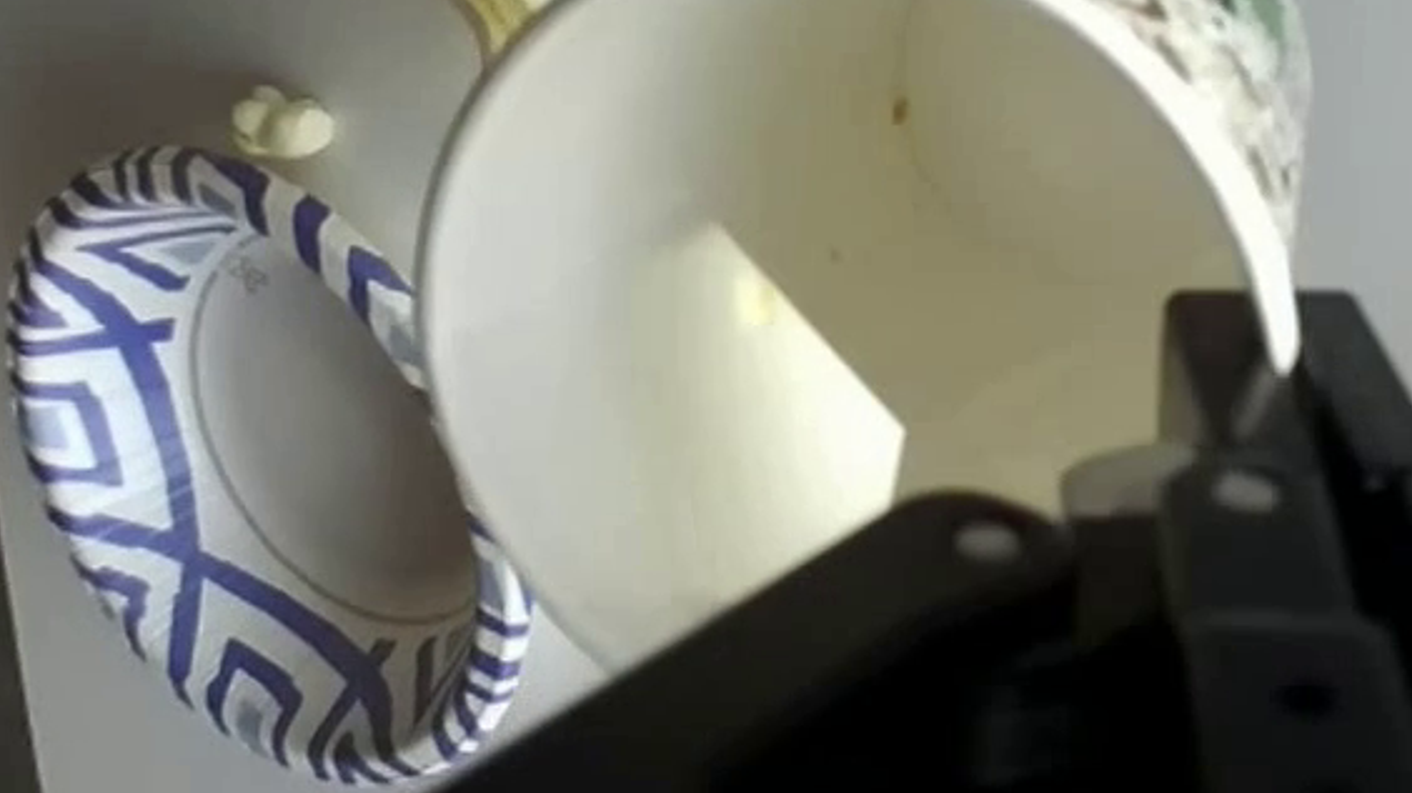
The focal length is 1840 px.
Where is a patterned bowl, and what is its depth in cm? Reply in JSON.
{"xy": [304, 584], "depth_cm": 44.8}
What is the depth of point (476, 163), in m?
0.170
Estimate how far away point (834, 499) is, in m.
0.207
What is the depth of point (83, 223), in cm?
39.9
